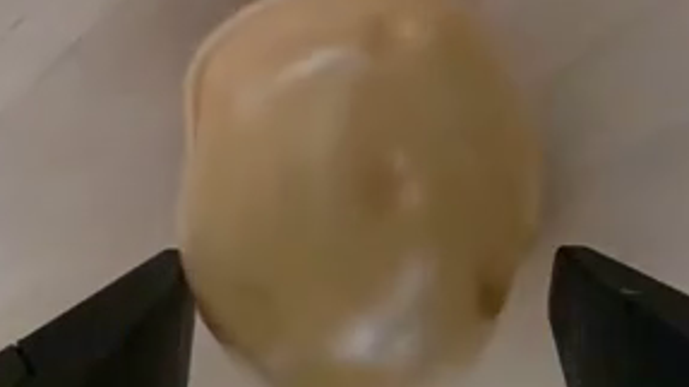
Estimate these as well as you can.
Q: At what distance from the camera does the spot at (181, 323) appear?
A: I'd estimate 97 mm.
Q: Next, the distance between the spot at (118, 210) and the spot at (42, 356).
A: Around 53 mm, point to point.
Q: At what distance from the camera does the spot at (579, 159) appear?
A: 109 mm or so.
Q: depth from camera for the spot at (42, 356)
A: Depth: 70 mm.
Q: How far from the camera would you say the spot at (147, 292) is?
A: Roughly 87 mm.
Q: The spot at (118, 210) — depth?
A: It's roughly 121 mm from the lens.
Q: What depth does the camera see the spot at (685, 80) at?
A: It's 103 mm away.
